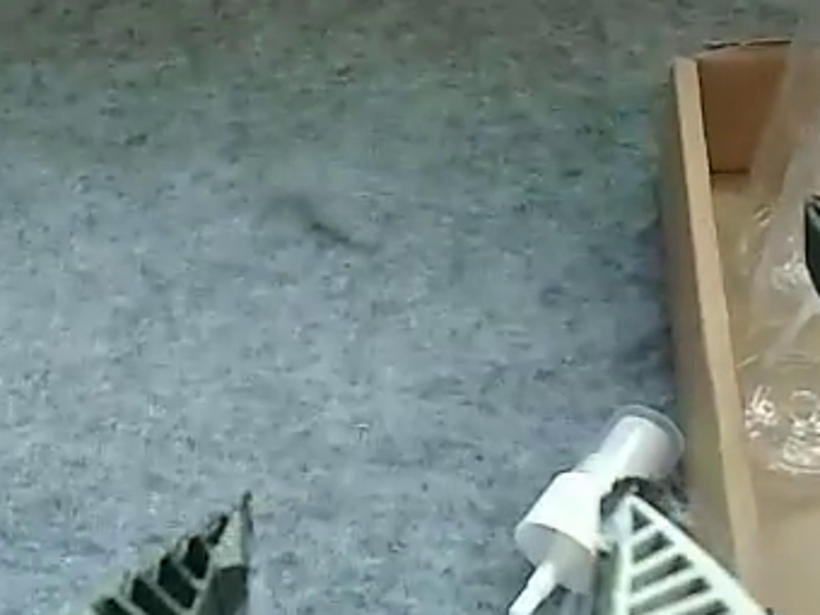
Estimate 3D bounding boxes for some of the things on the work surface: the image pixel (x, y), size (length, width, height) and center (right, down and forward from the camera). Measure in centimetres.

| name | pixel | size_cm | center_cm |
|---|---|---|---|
| white spray nozzle | [560, 531] | [4.6, 1.8, 2.1] | [4.3, 4.3, 25.0] |

